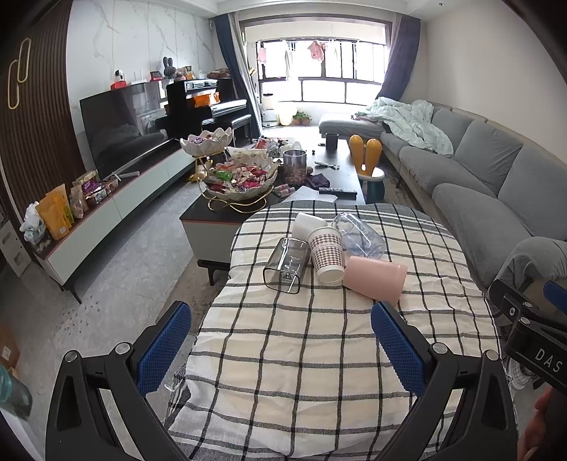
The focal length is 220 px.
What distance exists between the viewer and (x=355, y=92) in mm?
3619

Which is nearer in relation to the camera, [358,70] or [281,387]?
[281,387]

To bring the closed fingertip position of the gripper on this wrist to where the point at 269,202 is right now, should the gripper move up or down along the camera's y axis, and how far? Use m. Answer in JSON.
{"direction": "up", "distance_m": 0.182}

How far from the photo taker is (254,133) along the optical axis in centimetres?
310.9

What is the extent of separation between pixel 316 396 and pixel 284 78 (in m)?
4.931

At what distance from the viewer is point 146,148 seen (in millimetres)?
1690

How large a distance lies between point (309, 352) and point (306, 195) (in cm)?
63.5

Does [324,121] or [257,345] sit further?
[324,121]

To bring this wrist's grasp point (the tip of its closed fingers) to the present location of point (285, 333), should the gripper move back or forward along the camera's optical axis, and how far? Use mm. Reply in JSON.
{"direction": "forward", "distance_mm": 193}

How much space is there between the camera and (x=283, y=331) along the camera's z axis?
1.073ft

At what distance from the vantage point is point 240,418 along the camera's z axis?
0.715 ft

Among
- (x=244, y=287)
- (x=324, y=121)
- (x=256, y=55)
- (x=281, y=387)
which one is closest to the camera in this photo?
(x=281, y=387)

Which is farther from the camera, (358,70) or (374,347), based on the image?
(358,70)

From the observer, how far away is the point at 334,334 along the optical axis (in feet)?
1.043

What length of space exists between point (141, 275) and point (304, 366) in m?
1.187

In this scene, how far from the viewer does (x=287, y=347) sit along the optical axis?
305 mm

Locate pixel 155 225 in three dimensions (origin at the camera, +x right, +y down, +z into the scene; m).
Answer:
(-0.986, -0.127, 1.499)

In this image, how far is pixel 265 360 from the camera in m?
0.290

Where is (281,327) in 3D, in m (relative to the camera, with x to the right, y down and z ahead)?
(0.001, 0.140, 0.333)

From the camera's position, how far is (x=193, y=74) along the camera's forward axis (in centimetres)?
204.5

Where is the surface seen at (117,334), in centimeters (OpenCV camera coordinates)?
(-81.5, 46.3, 78.4)

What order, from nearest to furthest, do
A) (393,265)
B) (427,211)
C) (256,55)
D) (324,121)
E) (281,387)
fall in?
(281,387) → (393,265) → (427,211) → (324,121) → (256,55)

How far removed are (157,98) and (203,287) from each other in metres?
2.053

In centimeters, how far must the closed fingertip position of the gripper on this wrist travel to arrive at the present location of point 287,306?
24.7

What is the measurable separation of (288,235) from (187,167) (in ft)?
6.377

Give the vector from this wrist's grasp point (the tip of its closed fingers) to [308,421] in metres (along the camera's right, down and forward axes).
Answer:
(0.036, 0.202, 0.082)

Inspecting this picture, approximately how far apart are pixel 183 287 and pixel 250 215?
22.88 inches
